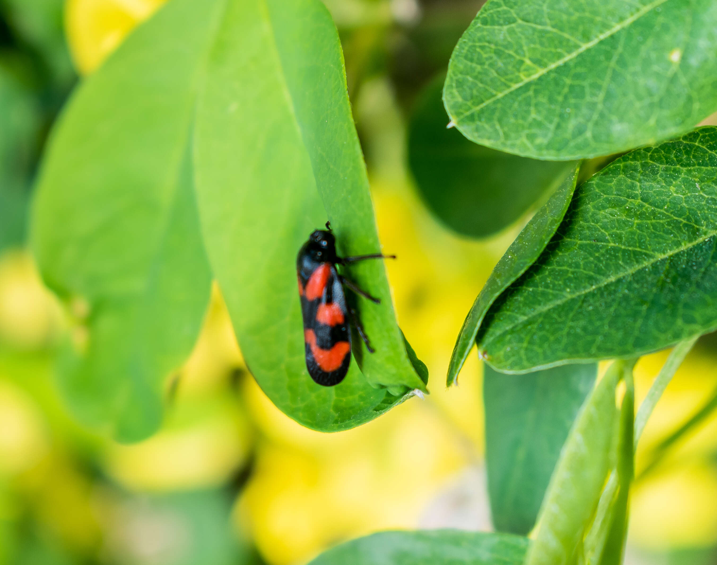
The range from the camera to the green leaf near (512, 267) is 48 millimetres.
